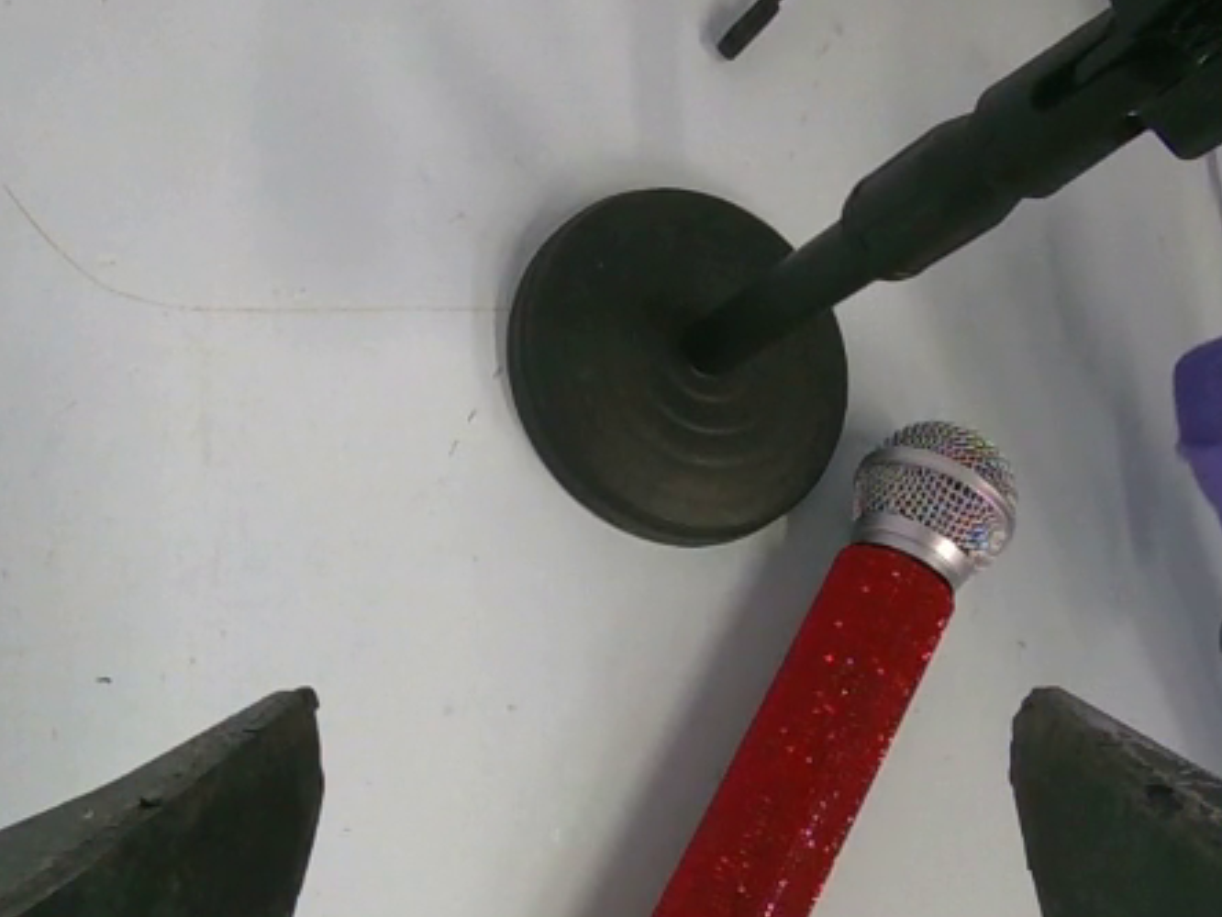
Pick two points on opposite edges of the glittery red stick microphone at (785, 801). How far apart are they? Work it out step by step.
Physical size ≈ 3.6 cm
Endpoints: (728, 773), (846, 832)
Size in pixels = √((846 - 728)² + (832 - 773)²) = 132 px
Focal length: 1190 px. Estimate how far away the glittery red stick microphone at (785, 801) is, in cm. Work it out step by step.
Depth = focal length · physical size / size in pixels = 1190 · 3.6 / 132 = 32.5 cm
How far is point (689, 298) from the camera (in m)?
0.35
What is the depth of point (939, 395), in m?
0.41
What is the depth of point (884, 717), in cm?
33.8
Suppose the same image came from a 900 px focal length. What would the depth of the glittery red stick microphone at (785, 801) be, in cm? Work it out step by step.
Depth = focal length · physical size / size in pixels = 900 · 3.6 / 132 = 24.5 cm
